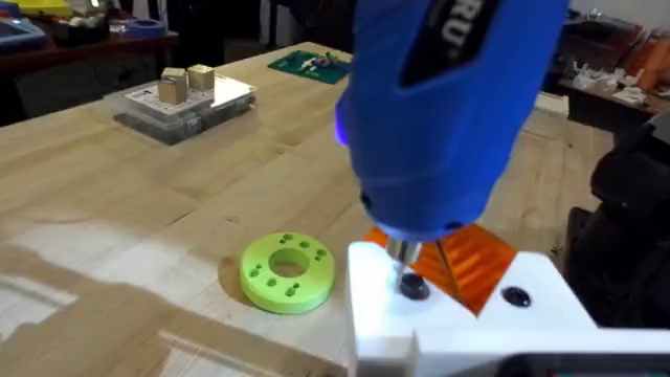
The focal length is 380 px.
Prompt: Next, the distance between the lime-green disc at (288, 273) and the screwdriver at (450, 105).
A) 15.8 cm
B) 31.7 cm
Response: B)

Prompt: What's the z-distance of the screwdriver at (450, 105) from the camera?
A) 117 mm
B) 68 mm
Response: B)

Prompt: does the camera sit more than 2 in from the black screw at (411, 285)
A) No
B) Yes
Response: B)

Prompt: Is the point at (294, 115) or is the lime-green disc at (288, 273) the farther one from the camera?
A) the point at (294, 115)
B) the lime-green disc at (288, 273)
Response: A)

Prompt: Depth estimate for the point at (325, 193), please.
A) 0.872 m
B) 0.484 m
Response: B)

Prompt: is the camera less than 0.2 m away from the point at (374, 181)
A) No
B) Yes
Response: B)

